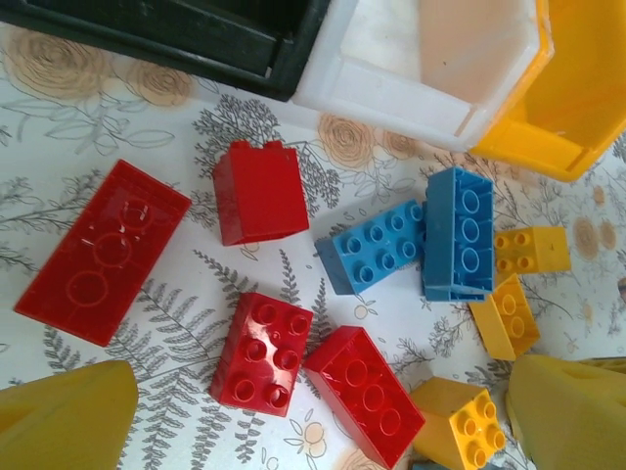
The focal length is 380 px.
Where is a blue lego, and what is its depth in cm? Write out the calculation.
Position in the image: (359, 257)
Edges: (366, 221), (389, 273)
Span in the image = sqrt((389 - 366)^2 + (273 - 221)^2) = 57 px
Physical span ≈ 3.0 cm
Depth = focal length * physical span / span in the image = 380 * 3.0 / 57 = 20.0 cm
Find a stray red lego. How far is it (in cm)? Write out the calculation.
Position in the image: (266, 340)
Edges: (245, 407), (281, 301)
Span in the image = sqrt((281 - 245)^2 + (407 - 301)^2) = 112 px
Physical span ≈ 4.6 cm
Depth = focal length * physical span / span in the image = 380 * 4.6 / 112 = 15.6 cm
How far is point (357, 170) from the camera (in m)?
0.230
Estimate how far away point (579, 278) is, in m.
0.329
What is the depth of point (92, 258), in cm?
13.8
